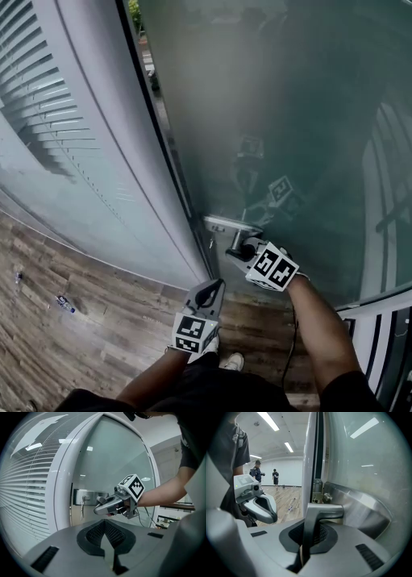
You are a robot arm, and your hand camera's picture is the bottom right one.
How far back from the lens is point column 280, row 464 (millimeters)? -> ~4160 millimeters
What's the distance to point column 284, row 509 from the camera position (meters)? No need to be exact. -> ~1.58 meters
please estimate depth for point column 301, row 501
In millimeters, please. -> ~2272 millimeters
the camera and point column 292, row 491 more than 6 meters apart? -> no
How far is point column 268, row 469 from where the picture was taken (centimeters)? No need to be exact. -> ~410 centimeters
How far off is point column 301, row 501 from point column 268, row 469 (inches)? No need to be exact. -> ~214 inches
